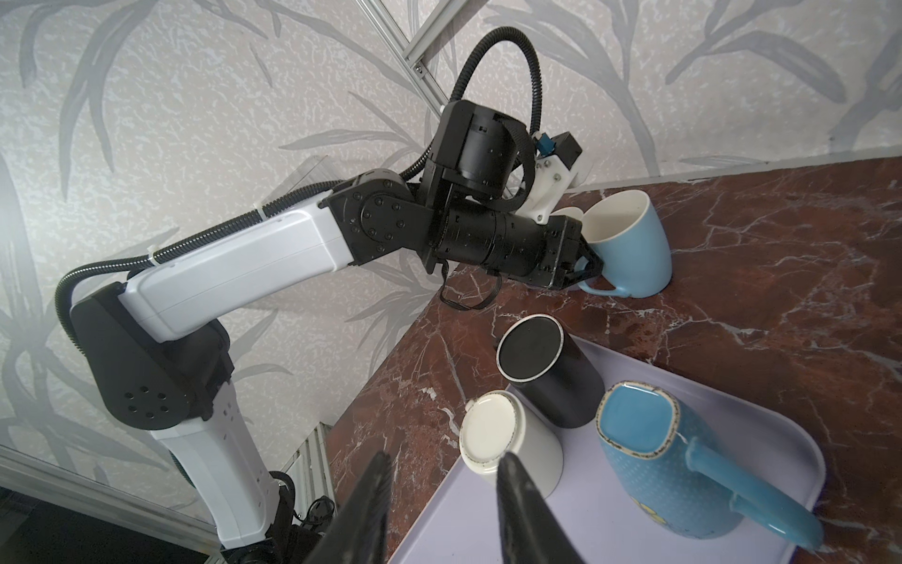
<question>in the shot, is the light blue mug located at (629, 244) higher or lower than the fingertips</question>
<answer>Higher.</answer>
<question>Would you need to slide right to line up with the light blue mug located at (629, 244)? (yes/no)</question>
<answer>yes</answer>
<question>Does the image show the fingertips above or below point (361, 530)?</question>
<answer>Above.</answer>
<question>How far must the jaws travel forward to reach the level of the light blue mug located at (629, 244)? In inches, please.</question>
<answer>Approximately 10 inches.</answer>
